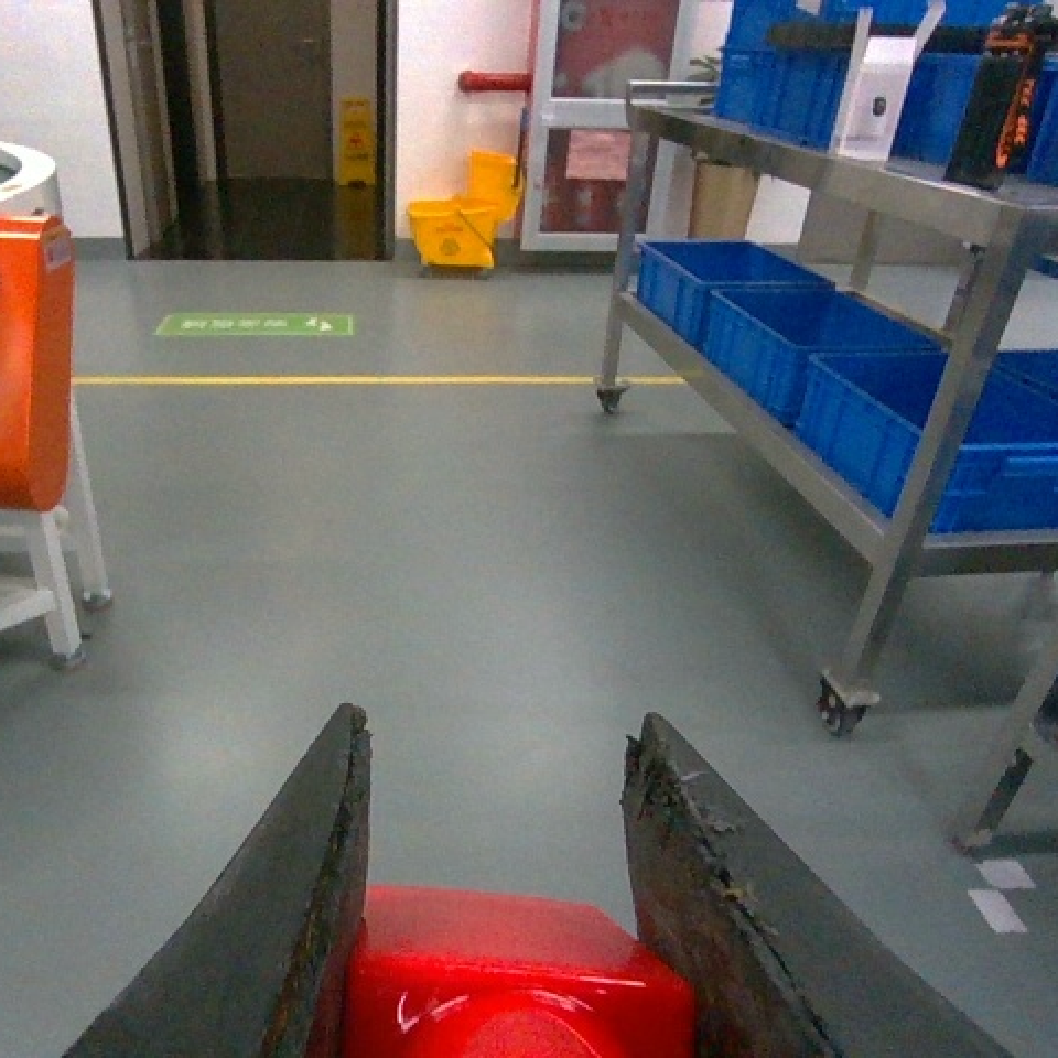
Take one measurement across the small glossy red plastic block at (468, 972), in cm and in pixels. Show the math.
Real span: about 3.1 cm
Edge pixels: (349, 972), (671, 972)
Span in the image = 671 - 349 = 322 px
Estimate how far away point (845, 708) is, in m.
1.535
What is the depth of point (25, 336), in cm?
129.4
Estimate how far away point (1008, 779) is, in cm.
127.6
